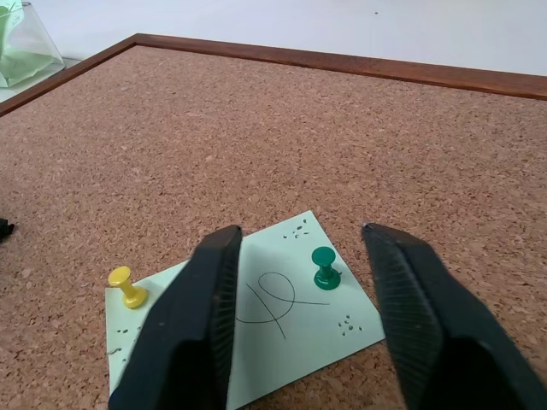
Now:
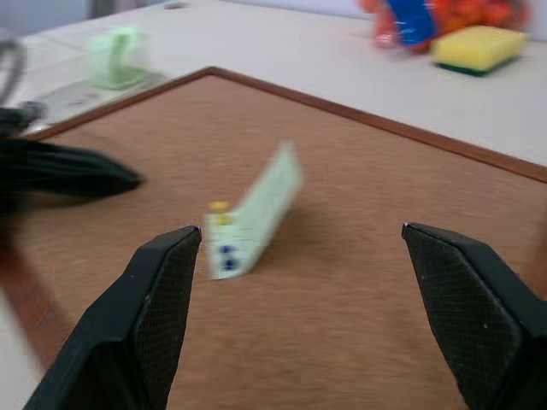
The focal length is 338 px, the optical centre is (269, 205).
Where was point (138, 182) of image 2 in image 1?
[7, 233]
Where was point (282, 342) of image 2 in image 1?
out of view
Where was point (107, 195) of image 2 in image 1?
out of view
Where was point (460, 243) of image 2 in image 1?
on the gripper
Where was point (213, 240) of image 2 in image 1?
[112, 349]
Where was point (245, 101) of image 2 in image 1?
[181, 72]
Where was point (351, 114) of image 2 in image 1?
[337, 63]
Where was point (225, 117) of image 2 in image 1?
[151, 100]
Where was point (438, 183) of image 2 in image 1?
[511, 155]
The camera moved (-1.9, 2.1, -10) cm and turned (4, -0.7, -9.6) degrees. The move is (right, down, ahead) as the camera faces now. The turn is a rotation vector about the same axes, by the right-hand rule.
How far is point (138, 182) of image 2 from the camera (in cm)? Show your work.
In image 1: (7, 233)
Lens distortion: small
Without the rotation = (7, 233) rotated by (-4, 0.7, 9.6) degrees = (10, 213)
Shift in x = 10 - 138 = -128 px
Pixels from centre = 10 - 269 = -259 px
Depth = (focal length × move right - pixels from centre × move ahead) / shift = (338 × (-1.9) - (-259) × (-10)) / (-128) = (-642.2 - 2590) / (-128) = -3232.2 / (-128) = 25.3 cm
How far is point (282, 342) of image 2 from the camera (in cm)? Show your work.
In image 1: out of view, so can't triangulate
Depth ≈ 14.7 cm
